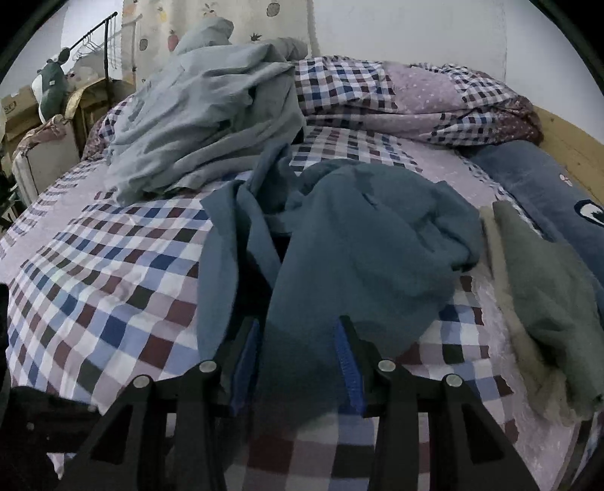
pixel [284, 277] z distance from camera (meters) ... 0.134
z offset pixel [211, 171] from pixel [265, 200] (meters) ... 0.123
deeper of pixel [283, 457] and pixel [395, 289] ... pixel [395, 289]
pixel [333, 127] depth (from camera) (meters) ... 0.586
camera range to pixel [276, 224] (meters) ... 0.174
range pixel [211, 171] to pixel [276, 224] (meters) ... 0.220
